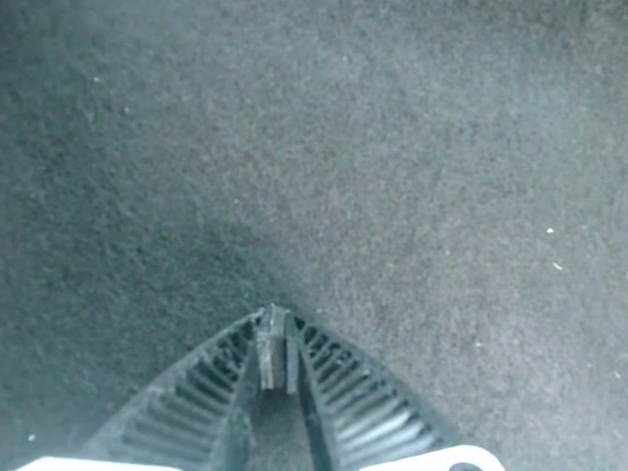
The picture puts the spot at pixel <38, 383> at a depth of 11.2 centimeters.
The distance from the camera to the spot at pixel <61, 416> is 11.2 centimeters.
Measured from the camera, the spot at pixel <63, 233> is 11.2 centimeters away.
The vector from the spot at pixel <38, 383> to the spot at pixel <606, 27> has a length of 15.3 centimeters.
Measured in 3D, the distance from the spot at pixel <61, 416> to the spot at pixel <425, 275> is 8.7 centimeters.
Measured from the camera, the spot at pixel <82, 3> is 11.3 centimeters away.
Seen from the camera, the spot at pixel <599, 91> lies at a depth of 12.0 centimeters.
